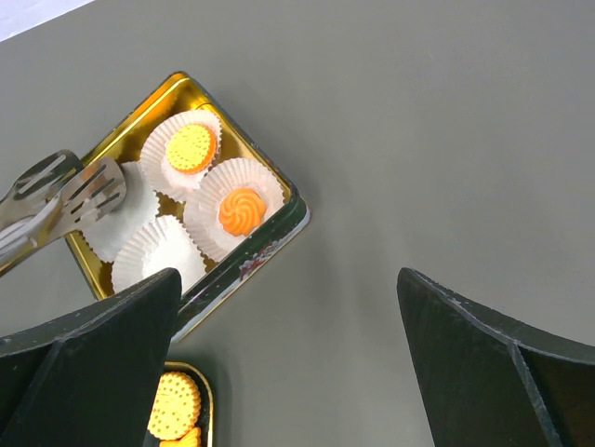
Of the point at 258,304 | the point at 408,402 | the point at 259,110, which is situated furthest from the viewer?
the point at 259,110

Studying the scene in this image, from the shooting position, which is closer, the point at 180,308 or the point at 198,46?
the point at 180,308

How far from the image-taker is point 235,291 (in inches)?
12.13

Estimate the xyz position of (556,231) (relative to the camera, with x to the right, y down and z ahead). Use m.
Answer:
(0.183, 0.003, 0.255)

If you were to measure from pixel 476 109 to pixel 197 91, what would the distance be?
23.8cm

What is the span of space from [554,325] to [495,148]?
134mm

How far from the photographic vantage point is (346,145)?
12.43 inches

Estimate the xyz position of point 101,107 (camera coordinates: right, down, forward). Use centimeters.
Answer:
(-22.1, -13.4, 40.7)

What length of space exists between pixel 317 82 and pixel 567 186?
221 mm

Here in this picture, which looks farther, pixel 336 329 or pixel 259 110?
pixel 259 110

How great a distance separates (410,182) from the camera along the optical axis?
29.2 cm

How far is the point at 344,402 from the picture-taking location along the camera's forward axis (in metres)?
0.264

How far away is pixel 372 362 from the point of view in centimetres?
26.5

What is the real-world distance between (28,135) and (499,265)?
1.682ft

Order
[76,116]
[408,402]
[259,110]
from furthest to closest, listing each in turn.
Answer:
1. [76,116]
2. [259,110]
3. [408,402]

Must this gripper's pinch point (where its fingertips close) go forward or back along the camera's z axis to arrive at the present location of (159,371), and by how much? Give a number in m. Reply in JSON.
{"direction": "back", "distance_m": 0.024}

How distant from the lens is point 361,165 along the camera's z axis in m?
0.307

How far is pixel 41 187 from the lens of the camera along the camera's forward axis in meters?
0.261

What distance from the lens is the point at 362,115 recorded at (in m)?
0.319

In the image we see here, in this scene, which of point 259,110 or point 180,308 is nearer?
point 180,308

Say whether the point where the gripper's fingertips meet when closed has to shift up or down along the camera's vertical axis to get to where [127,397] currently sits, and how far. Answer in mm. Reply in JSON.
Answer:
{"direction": "down", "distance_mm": 28}

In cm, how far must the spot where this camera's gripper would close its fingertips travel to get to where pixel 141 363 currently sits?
6.2

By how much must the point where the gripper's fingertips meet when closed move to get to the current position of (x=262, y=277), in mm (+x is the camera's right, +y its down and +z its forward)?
(-25, 22, 156)

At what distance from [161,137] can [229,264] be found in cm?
15.6

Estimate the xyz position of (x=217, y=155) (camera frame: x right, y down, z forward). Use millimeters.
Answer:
(-73, -64, 333)

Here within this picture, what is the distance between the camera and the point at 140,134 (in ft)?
1.113
